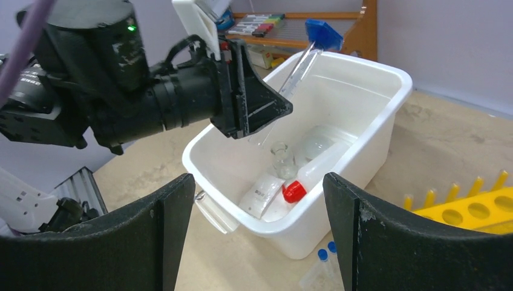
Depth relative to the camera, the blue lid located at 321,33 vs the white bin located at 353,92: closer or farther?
closer
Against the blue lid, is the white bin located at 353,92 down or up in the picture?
down
